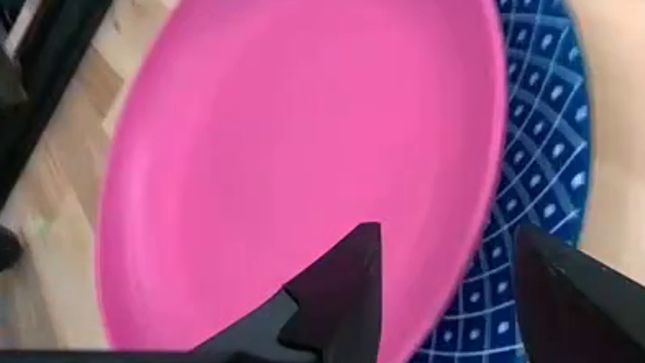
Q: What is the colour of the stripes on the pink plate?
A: The pink plate is plain, without stripes.
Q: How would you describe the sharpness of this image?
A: The image is somewhat soft and blurry overall.
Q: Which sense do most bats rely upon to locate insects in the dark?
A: Most insect-eating bats rely upon hearing, using the echoes of their own calls.
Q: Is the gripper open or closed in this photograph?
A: The gripper is open.
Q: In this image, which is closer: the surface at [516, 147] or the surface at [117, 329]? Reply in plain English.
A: When the surface at [516, 147] and the surface at [117, 329] are compared by distance to the camera, the closer is the surface at [516, 147].
